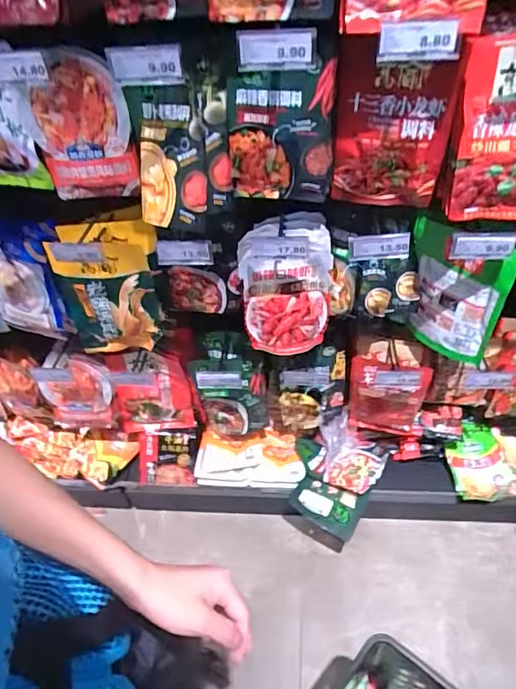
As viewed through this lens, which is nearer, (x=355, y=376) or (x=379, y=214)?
(x=379, y=214)

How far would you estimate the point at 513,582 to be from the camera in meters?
1.305

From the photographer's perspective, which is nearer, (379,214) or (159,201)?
(159,201)

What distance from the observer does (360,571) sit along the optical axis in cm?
135.6

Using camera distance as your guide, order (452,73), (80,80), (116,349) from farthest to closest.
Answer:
(116,349) → (80,80) → (452,73)

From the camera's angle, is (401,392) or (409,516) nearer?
(401,392)

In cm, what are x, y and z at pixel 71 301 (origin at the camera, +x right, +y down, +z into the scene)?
(-41.3, -9.6, 109.0)

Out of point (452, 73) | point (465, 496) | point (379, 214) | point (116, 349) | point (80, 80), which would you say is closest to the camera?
point (452, 73)

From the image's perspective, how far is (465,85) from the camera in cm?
76.5

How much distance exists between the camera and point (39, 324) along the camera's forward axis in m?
1.111

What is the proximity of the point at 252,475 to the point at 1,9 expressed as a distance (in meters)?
1.121

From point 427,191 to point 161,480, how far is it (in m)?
1.036

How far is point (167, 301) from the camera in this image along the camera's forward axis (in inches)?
46.46

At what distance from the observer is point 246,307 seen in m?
1.031

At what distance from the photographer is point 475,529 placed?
1.406 m

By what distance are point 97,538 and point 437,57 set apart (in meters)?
0.729

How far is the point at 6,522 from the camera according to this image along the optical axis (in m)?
0.421

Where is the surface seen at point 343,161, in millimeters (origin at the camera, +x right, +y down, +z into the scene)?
(154, -328, 881)

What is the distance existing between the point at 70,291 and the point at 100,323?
0.315 feet

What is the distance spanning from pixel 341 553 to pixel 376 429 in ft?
1.224

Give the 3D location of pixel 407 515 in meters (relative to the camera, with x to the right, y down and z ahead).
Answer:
(0.435, 0.496, 1.430)

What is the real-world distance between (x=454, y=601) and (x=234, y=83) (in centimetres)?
131.5

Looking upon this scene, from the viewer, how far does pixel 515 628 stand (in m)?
1.235
